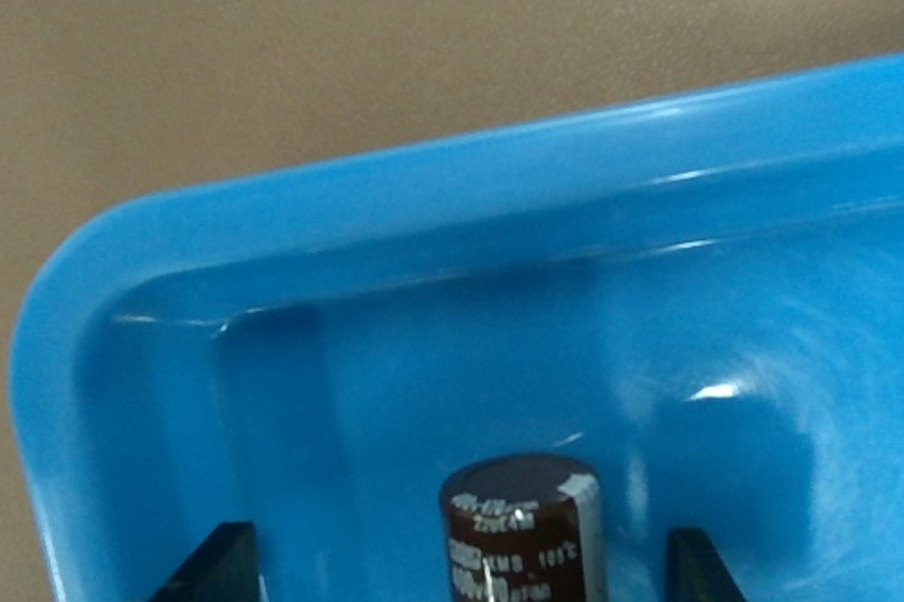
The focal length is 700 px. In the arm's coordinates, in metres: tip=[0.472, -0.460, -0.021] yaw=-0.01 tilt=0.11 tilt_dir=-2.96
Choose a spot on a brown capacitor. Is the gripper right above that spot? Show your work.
Brown capacitor: at (527, 588)
Spot straight below the gripper: (462, 563)
Offset right in the picture ~ 0.019 m
Offset up in the picture ~ 0.018 m, after correcting for the viewing angle (in raw pixels, the point is below the landing spot)
Picture right, in the arm's axes = (cos(yaw), sin(yaw)) = (cos(-0.01), sin(-0.01)) = (1.000, -0.010)
Picture up, in the arm's axes = (-sin(yaw), cos(yaw)) = (0.010, 1.000)
Move = offset right * picture right + offset up * picture up = 0.019 * (1.000, -0.010) + 0.018 * (0.010, 1.000) = (0.019, 0.018) m
Target = tip + move = (0.472, -0.460) + (0.019, 0.018) = (0.491, -0.442) m
Distance to move = sqrt(0.019**2 + 0.018**2) = 0.026 m
Lined up (within 0.02 m)? 0.026 >= 0.02, so no
